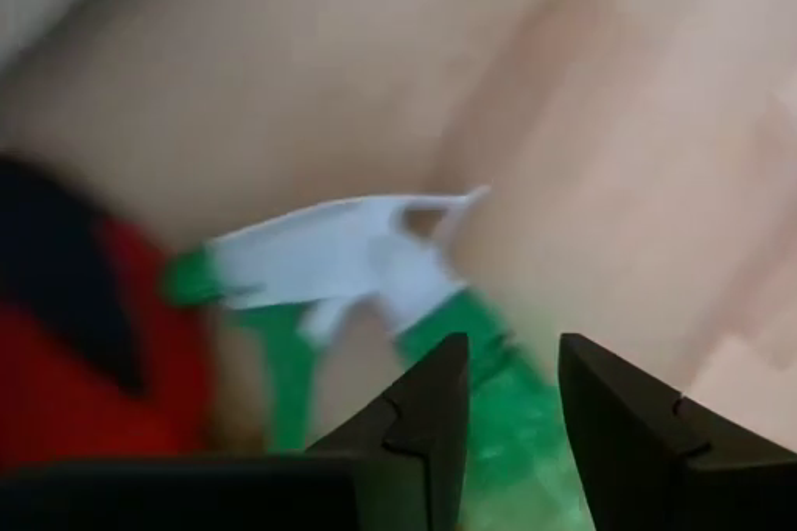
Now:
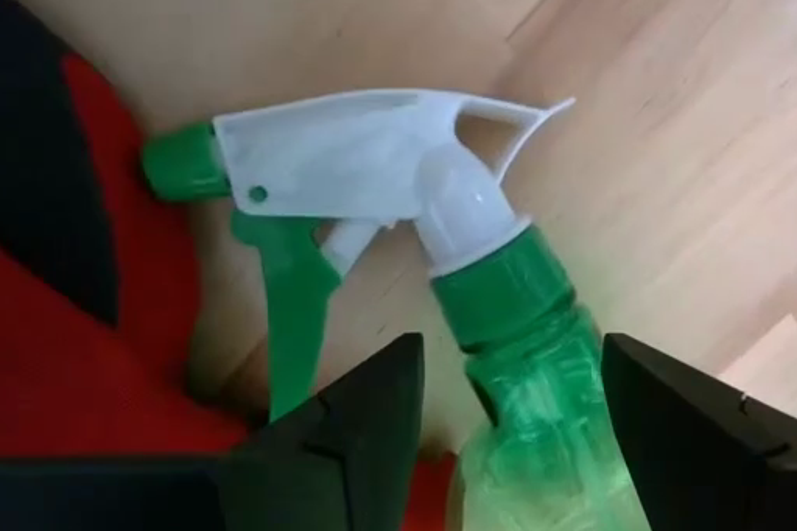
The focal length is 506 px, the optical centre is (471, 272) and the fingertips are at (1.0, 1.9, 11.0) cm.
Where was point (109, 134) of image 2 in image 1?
[134, 265]
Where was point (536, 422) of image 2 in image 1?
[492, 442]
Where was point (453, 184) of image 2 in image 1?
[394, 260]
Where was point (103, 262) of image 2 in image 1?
[134, 355]
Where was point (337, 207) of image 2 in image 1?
[310, 292]
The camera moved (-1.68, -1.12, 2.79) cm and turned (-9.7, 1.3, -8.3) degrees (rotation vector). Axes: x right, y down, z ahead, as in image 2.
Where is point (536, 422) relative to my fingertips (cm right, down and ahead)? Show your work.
Match in image 1: (492, 442)
Lens distortion: small
Corrected for the turn = (492, 442) rotated by (9.7, -1.3, 8.3) degrees = (462, 352)
Parallax in x = 462 − 536 = -74 px
Pixels from centre = 462 − 471 = -9 px
Depth = (focal length × move right − pixels from centre × move ahead) ÷ parallax = (506 × (-1.68) − (-9) × 2.79) ÷ (-74) = (-850.08 − (-25.11)) ÷ (-74) = -824.97 ÷ (-74) = 11.1 cm
Right of the camera = (x − centre x) × depth ÷ focal length = (536 − 471) × 11.1 ÷ 506 = 1.4 cm
Down from the camera = (y − centre y) × depth ÷ focal length = (422 − 272) × 11.1 ÷ 506 = 3.3 cm
Offset = (right, down, depth) − fingertips = (1.4, 3.3, 11.1) − (1.0, 1.9, 11.0) = (0.4, 1.4, 0.1) cm
Would the fingertips close on that exact spot? maybe
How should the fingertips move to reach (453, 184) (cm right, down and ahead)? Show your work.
Match in image 1: (394, 260)
Lens distortion: small
Corrected for the turn = (394, 260) rotated by (9.7, -1.3, 8.3) degrees = (389, 161)
Parallax in x = 389 − 453 = -64 px
Pixels from centre = 389 − 471 = -82 px
Depth = (focal length × move right − pixels from centre × move ahead) ÷ parallax = (506 × (-1.68) − (-82) × 2.79) ÷ (-64) = (-850.08 − (-228.78)) ÷ (-64) = -621.3 ÷ (-64) = 9.7 cm
Right of the camera = (x − centre x) × depth ÷ focal length = (453 − 471) × 9.7 ÷ 506 = -0.3 cm
Down from the camera = (y − centre y) × depth ÷ focal length = (184 − 272) × 9.7 ÷ 506 = -1.7 cm
Offset = (right, down, depth) − fingertips = (-0.3, -1.7, 9.7) − (1.0, 1.9, 11.0) = (-1.3, -3.6, -1.3) cm
Would the fingertips close on that exact spot? no
